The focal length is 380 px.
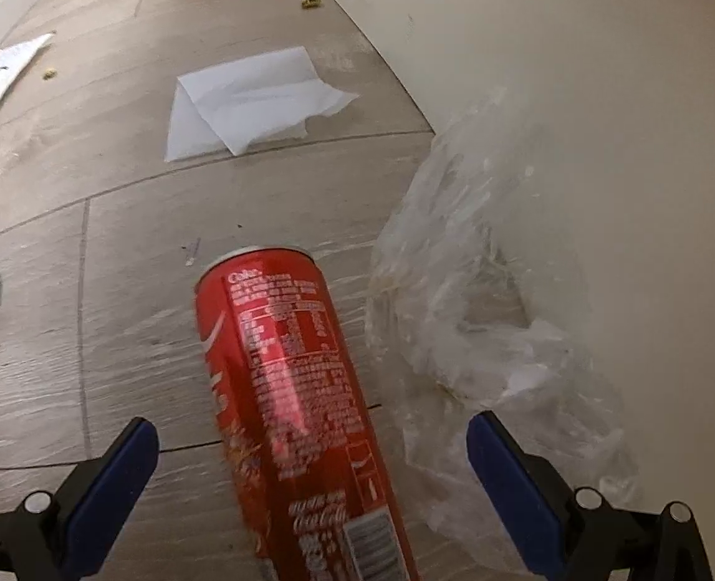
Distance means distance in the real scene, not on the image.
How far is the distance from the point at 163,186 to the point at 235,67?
0.13 metres

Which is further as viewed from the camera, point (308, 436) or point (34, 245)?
point (34, 245)

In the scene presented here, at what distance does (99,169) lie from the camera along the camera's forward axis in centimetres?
20.2

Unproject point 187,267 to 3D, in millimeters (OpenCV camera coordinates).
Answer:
(-85, -13, 177)

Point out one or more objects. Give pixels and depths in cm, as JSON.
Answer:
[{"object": "can", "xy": [309, 434], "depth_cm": 11.1}, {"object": "crinkled bag", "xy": [477, 353], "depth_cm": 15.3}]

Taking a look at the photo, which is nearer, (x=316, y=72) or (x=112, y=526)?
(x=112, y=526)

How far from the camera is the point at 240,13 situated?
319mm

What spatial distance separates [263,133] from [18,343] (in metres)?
0.20

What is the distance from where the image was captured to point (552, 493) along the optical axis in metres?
0.07

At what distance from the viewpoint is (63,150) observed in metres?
0.21

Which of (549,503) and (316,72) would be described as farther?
(316,72)

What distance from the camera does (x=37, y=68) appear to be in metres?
0.27

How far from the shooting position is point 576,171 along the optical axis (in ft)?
0.45

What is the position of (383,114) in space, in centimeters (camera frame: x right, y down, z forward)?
(2.1, -12.6, 25.0)

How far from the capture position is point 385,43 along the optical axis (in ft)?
0.91

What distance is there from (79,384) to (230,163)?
152 millimetres

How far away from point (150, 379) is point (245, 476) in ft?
0.24

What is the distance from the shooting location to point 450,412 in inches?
5.75
